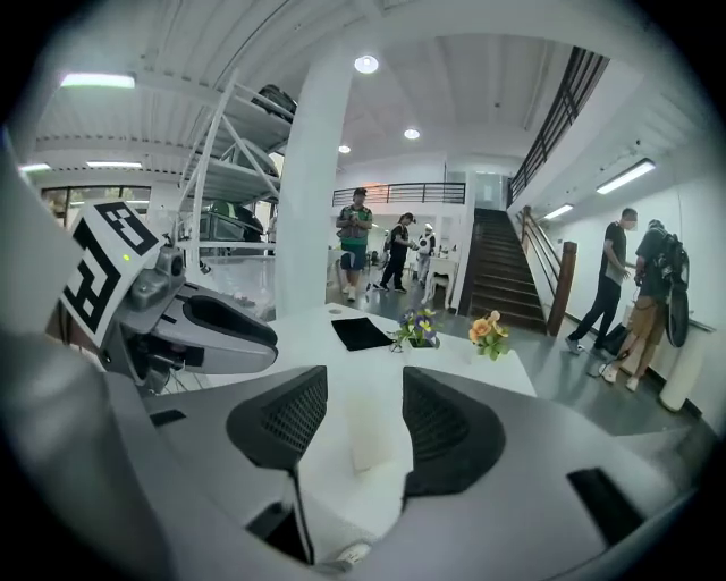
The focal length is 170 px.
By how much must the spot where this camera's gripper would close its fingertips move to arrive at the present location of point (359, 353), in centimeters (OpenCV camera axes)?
(-1.1, 13.0, 33.9)

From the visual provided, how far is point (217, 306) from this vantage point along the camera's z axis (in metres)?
0.140

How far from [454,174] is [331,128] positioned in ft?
19.965

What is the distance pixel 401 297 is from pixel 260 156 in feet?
9.297

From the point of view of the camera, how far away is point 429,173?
536.3 centimetres

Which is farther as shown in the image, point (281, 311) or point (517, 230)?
point (517, 230)

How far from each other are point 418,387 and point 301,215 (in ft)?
3.220

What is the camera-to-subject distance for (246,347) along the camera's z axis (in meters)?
0.121

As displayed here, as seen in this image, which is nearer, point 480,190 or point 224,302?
point 224,302

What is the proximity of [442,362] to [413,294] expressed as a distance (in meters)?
3.042

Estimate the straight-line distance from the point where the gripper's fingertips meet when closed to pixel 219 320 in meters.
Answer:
0.146

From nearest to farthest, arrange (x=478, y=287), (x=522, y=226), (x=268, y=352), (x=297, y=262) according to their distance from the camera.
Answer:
(x=268, y=352) < (x=297, y=262) < (x=478, y=287) < (x=522, y=226)

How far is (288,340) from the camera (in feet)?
1.529

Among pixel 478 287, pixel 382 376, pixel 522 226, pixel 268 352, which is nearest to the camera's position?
pixel 268 352

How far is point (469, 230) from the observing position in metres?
2.066

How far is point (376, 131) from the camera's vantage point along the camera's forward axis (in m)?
4.728

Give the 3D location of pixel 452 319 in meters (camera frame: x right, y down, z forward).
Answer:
(1.154, 0.452, 2.136)

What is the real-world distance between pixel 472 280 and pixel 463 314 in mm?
499

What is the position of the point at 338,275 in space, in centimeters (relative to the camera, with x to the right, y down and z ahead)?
(-35.3, -13.7, 221.8)

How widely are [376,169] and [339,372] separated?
757.1 centimetres

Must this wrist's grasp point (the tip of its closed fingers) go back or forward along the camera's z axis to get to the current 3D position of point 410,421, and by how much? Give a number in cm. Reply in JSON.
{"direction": "back", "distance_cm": 2.5}

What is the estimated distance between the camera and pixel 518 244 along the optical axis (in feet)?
10.154

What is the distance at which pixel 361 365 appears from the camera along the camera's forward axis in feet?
1.288

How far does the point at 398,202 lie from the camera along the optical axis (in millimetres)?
6039

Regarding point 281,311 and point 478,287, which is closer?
point 281,311

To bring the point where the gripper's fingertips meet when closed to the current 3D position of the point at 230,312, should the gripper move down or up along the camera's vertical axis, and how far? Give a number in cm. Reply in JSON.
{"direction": "up", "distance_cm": 2.6}

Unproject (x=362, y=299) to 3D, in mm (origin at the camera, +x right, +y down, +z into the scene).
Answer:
(-54, 224, 2874)
